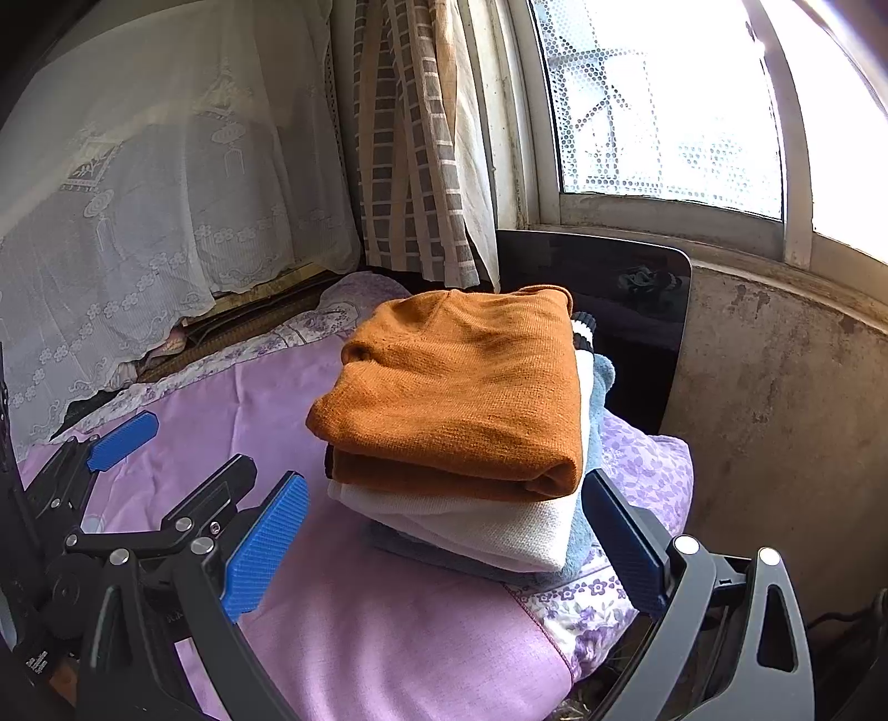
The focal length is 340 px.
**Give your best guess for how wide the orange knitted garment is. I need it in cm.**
It's about 14.3 cm across.

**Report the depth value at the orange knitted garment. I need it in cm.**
It's roughly 18.7 cm from the lens.

